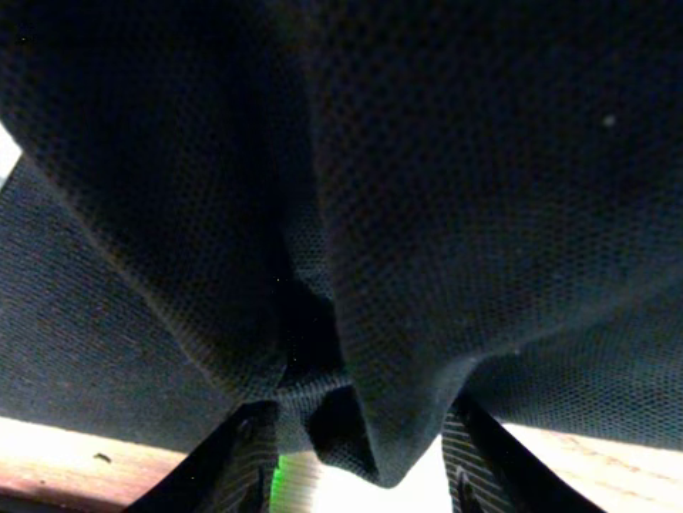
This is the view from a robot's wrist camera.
Relative to the camera, the surface at column 527, row 181 sits at a depth of 5 centimetres.
From the viewpoint of this photo, the surface at column 46, row 379 is 11 centimetres away.
The camera sees the surface at column 224, row 369 at a depth of 8 centimetres.
The depth of the surface at column 145, row 338 is 10 centimetres.
The distance of the surface at column 224, row 369 from the surface at column 527, row 270 is about 5 centimetres.
The distance between the lens and the surface at column 527, row 270 is 6 centimetres.
The surface at column 154, row 118 is at a depth of 6 centimetres.
Measured from the camera, the surface at column 242, row 419 is 8 centimetres away.
